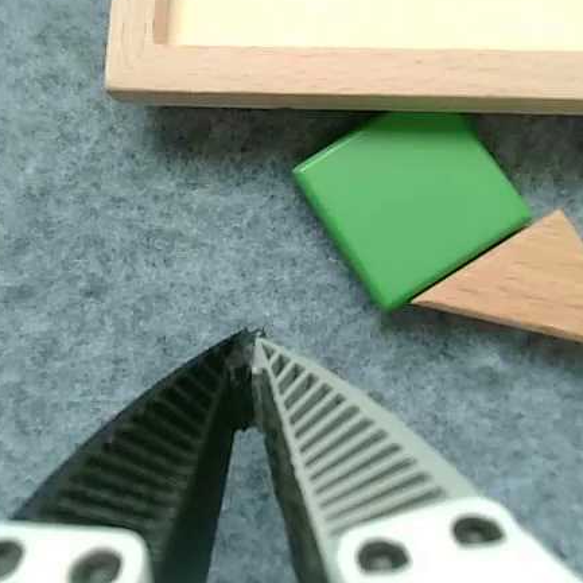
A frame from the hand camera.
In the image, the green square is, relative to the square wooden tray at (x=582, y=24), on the left.
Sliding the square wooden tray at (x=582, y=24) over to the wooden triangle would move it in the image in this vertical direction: down.
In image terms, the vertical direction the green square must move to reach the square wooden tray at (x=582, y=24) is up.
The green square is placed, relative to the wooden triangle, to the left in this shot.
